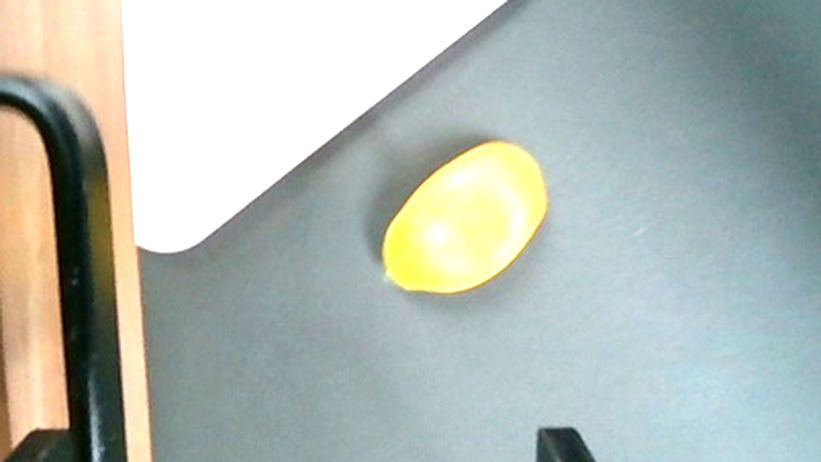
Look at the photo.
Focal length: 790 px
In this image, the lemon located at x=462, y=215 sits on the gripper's right.
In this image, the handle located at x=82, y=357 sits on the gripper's left.
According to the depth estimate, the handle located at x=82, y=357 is 15.5 cm from the camera.
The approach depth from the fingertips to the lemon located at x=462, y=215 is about 21.5 cm.
